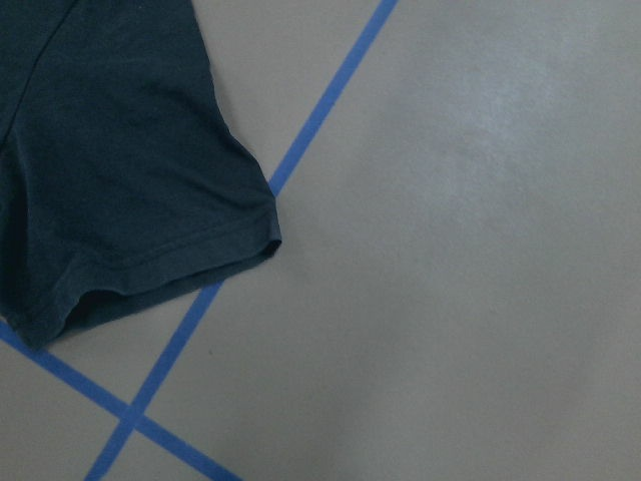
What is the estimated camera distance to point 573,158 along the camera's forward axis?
0.960 feet

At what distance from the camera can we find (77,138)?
0.995 feet

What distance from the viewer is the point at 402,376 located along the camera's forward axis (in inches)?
10.99

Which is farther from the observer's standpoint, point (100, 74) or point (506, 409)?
point (100, 74)

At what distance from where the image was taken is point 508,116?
0.297 metres

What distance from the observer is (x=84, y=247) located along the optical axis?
293mm

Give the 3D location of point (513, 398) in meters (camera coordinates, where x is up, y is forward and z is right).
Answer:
(-0.095, 0.276, 0.114)

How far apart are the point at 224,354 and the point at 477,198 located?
184 millimetres

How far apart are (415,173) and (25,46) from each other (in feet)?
0.899

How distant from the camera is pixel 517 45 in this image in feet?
0.994

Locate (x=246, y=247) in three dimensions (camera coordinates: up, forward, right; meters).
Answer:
(-0.005, 0.290, -0.047)

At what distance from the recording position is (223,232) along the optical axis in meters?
0.292

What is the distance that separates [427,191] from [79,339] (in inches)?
9.29

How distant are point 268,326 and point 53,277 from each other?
5.45 inches

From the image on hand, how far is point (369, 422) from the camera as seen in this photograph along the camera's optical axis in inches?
10.88

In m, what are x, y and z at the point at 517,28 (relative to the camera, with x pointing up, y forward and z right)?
(0.139, 0.304, 0.129)

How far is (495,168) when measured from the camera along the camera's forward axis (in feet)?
0.962

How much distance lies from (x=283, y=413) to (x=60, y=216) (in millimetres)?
188

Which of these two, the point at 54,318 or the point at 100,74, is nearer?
the point at 54,318

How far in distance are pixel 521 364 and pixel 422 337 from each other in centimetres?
6.1
